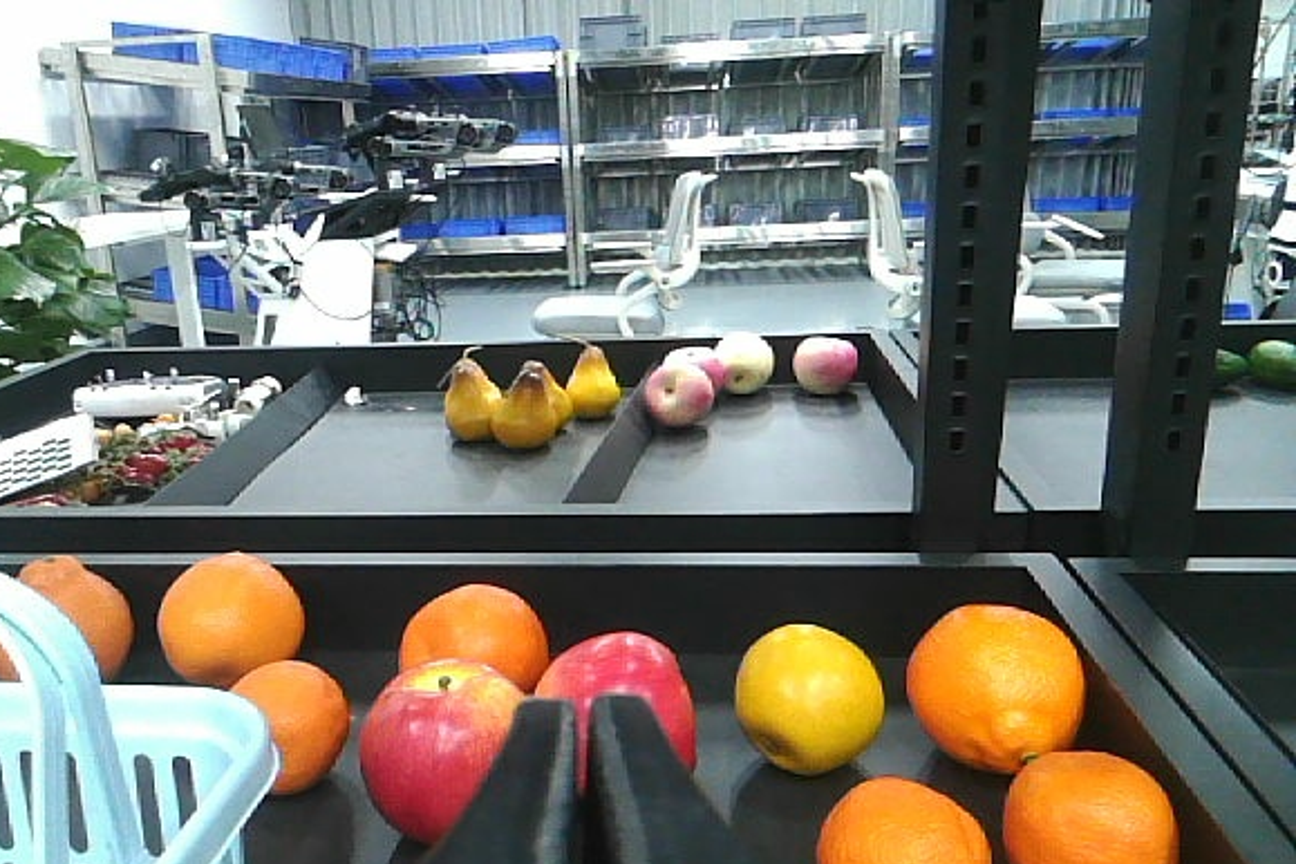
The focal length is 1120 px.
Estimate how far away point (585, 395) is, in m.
1.340
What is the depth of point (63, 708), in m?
0.307
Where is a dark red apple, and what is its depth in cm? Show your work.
Location: (437, 726)
Edges: (384, 815), (475, 663)
Size in pixels = √((475 − 384)² + (815 − 663)²) = 177 px
Physical size ≈ 8.9 cm
Distance from the camera = focal length × physical size / size in pixels = 1120 × 8.9 / 177 = 56.3 cm
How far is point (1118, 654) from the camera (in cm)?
60.5
